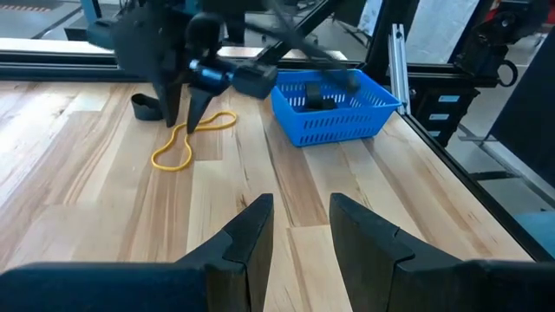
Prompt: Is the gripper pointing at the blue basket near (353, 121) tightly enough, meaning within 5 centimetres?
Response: no

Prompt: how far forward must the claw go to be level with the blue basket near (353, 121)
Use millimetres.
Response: 253 millimetres

